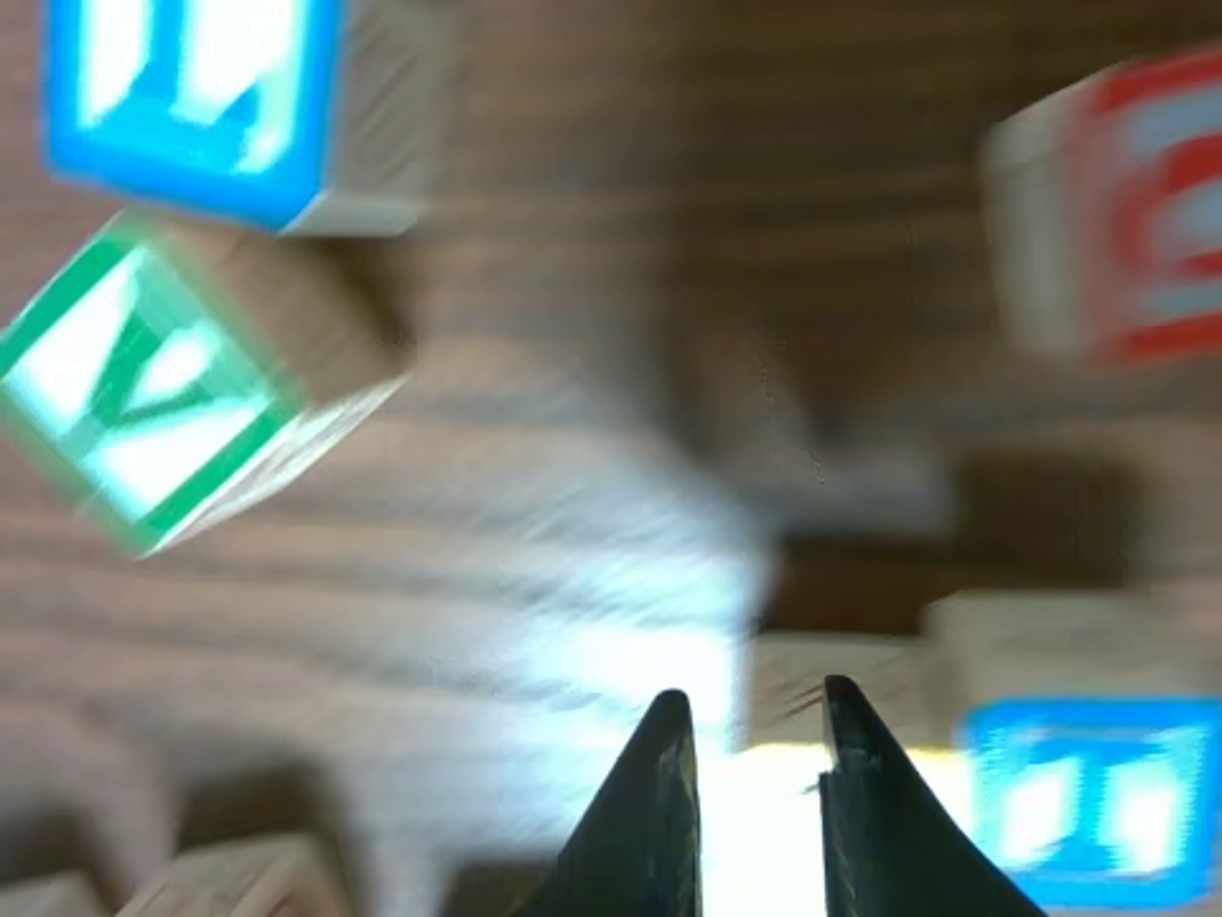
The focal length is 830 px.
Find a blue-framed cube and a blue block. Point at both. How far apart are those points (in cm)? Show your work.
Blue-framed cube: pixel (243, 110), depth ~ 8.7 cm
Blue block: pixel (192, 80), depth ~ 8.6 cm
Offset across the image ~ 0.6 cm
Depth offset = 8.7 - 8.6 = 0.1 cm
Distance = sqrt(offset across the image**2 + depth offset**2) = sqrt(0.6**2 + 0.1**2) = 0.6 cm
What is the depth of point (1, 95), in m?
0.118
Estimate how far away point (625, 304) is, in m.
0.120
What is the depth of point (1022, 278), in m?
0.112
